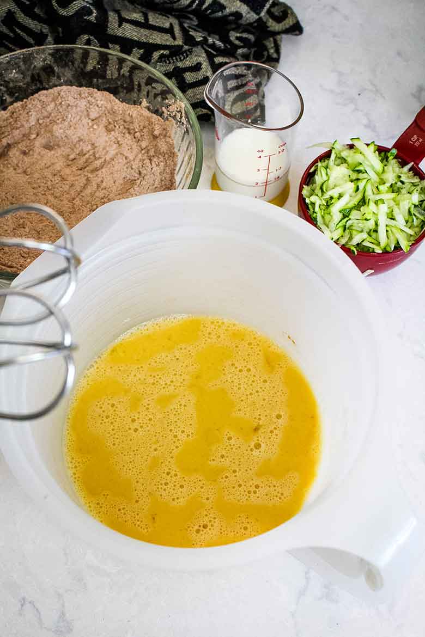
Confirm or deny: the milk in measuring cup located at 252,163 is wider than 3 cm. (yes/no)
yes
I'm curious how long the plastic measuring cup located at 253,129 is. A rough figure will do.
9 cm
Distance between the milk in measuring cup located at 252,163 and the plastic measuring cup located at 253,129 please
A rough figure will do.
2 cm
